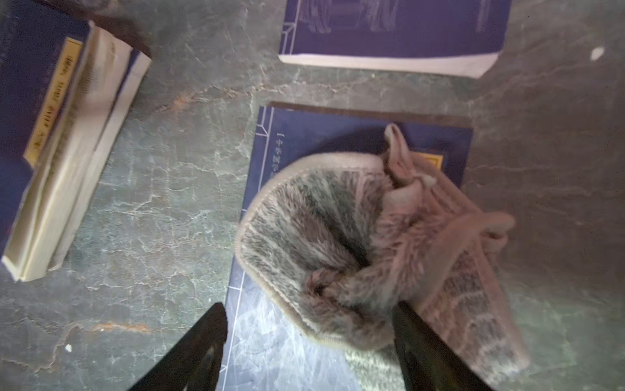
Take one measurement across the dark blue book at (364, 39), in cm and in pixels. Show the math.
Actual size ≈ 13.0 cm
Edges: (281, 39), (504, 39)
Size in pixels = 504 − 281 = 223 px
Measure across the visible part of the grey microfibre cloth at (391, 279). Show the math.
Actual size ≈ 9.8 cm
Edges: (339, 347), (461, 192)
Size in pixels = √((461 − 339)² + (347 − 192)²) = 197 px
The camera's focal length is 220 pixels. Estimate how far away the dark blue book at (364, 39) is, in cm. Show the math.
Distance = focal length × actual size ÷ size in pixels = 220 × 13.0 ÷ 223 = 12.8 cm
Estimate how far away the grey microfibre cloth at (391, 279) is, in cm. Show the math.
Distance = focal length × actual size ÷ size in pixels = 220 × 9.8 ÷ 197 = 10.9 cm
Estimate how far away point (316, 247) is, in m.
0.126
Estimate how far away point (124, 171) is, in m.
0.186
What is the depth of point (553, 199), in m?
0.127
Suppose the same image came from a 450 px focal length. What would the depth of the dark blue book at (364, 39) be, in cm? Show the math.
Distance = focal length × actual size ÷ size in pixels = 450 × 13.0 ÷ 223 = 26.2 cm
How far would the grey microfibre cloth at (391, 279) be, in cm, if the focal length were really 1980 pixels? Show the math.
Distance = focal length × actual size ÷ size in pixels = 1980 × 9.8 ÷ 197 = 98.5 cm
